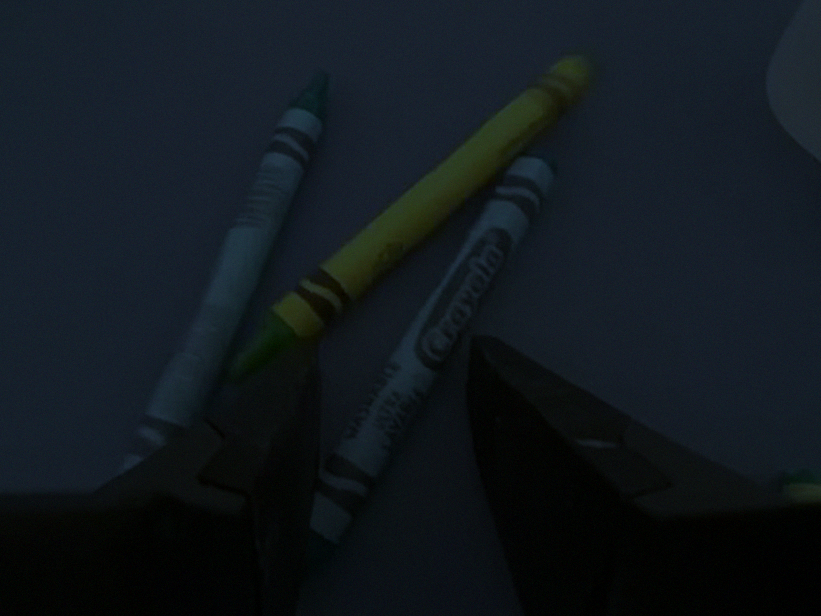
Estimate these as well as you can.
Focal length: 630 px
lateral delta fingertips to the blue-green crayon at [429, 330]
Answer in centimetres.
right by 0.5
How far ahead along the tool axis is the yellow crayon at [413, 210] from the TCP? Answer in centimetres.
1.7
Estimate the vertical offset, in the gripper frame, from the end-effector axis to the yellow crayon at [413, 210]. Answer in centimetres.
up by 2.4
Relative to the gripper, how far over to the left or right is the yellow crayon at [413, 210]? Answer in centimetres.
right by 0.3
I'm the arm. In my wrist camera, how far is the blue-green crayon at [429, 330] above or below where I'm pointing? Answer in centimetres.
up by 0.7
